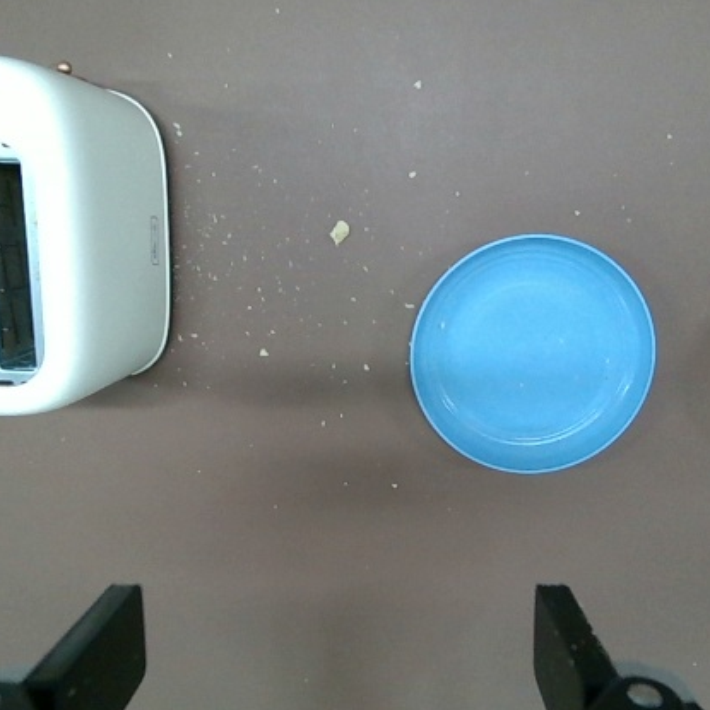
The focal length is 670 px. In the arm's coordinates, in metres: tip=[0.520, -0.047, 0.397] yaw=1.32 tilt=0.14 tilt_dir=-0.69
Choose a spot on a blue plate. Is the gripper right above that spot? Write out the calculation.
Blue plate: at (532, 358)
Spot straight below the gripper: (400, 317)
Gap right in the picture ~ 0.111 m
Gap up in the picture ~ -0.035 m
Picture right, in the arm's axes = (cos(yaw), sin(yaw)) = (cos(1.32), sin(1.32)) = (0.248, 0.969)
Picture up, in the arm's axes = (-sin(yaw), cos(yaw)) = (-0.969, 0.248)
Move = gap right * picture right + gap up * picture up = 0.111 * (0.248, 0.969) + (-0.035) * (-0.969, 0.248) = (0.061, 0.099) m
Target = tip + move = (0.520, -0.047) + (0.061, 0.099) = (0.581, 0.052) m
Distance to move = sqrt(0.061**2 + 0.099**2) = 0.116 m
Lined up (within 0.02 m)? 0.116 >= 0.02, so no
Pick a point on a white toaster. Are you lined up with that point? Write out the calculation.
White toaster: at (19, 173)
Spot straight below the gripper: (400, 317)
Gap right in the picture ~ -0.238 m
Gap up in the picture ~ 0.119 m
Picture right, in the arm's axes = (cos(yaw), sin(yaw)) = (cos(1.32), sin(1.32)) = (0.248, 0.969)
Picture up, in the arm's axes = (-sin(yaw), cos(yaw)) = (-0.969, 0.248)
Move = gap right * picture right + gap up * picture up = -0.238 * (0.248, 0.969) + 0.119 * (-0.969, 0.248) = (-0.174, -0.201) m
Target = tip + move = (0.520, -0.047) + (-0.174, -0.201) = (0.346, -0.248) m
Distance to move = sqrt((-0.174)**2 + (-0.201)**2) = 0.266 m
Lined up (within 0.02 m)? 0.266 >= 0.02, so no
